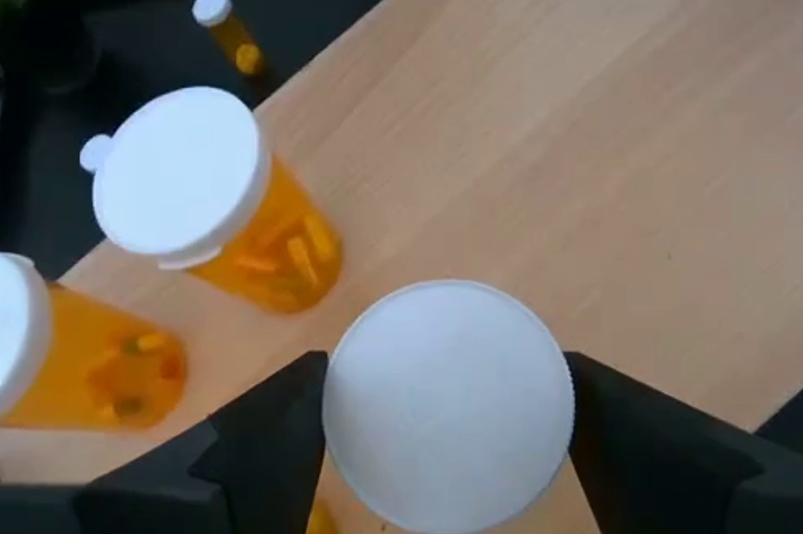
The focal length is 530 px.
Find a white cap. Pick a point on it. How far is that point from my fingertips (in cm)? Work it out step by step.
Where the fingertips would meet: pixel (445, 384), depth ≈ 11.0 cm
White cap: pixel (448, 389), depth ≈ 8.8 cm
Forward = object depth − fingertip depth = 8.8 − 11.0 = -2.2 cm
Right of the fingertips ≈ -0.1 cm
Down from the fingertips ≈ -0.3 cm
Distance = √(forward² + right² + down²) = √((-2.2)² + (-0.1)² + (-0.3)²) = 2.2 cm
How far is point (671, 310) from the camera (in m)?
0.145
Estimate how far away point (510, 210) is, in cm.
16.7
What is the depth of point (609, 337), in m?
0.148
